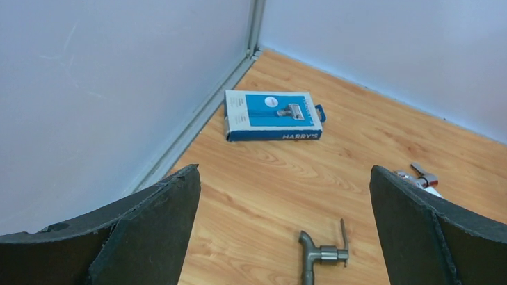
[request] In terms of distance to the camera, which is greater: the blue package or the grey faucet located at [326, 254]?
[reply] The blue package
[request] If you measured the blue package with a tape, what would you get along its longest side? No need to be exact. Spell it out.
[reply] Twenty-one centimetres
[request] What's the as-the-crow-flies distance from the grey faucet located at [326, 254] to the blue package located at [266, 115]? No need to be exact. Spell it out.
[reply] Twenty-nine centimetres
